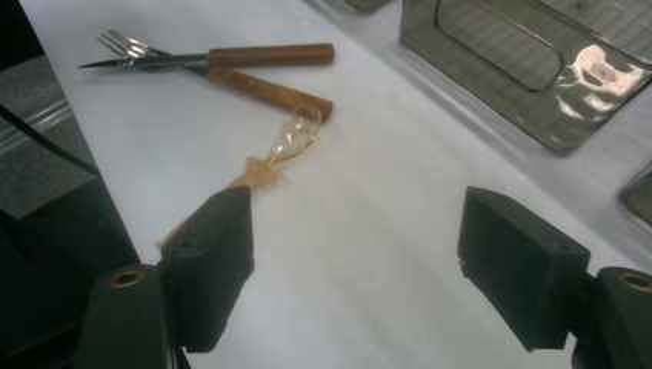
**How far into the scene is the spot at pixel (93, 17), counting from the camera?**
0.306 meters

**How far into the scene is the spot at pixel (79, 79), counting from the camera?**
0.273 meters

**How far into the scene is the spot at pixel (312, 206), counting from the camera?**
0.207 meters

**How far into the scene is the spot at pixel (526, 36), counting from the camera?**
0.175 meters

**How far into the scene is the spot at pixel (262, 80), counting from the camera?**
0.242 meters

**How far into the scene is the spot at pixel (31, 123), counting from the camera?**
1.109 meters

